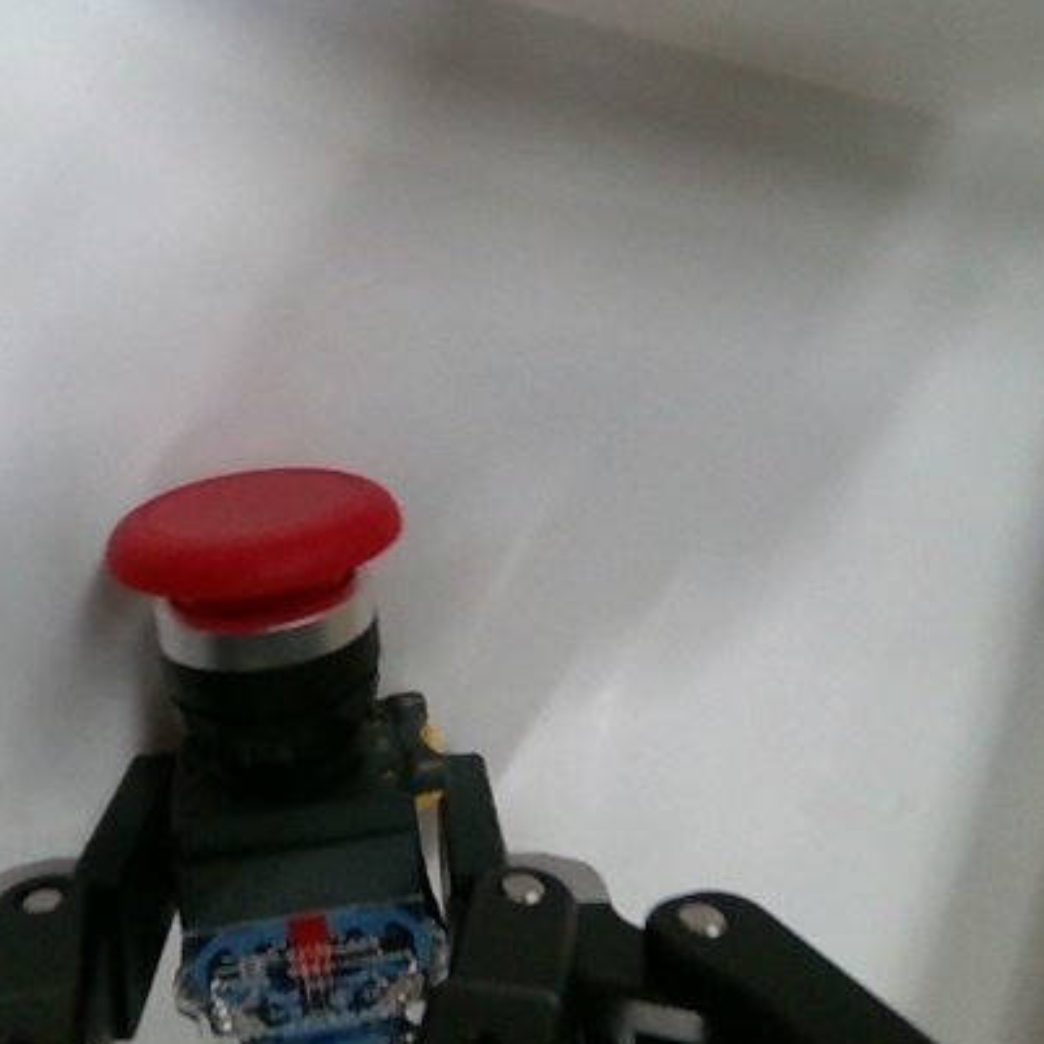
At full length, the red-capped button measures close to 4 cm.
The distance between the lens and the red-capped button is 12 cm.
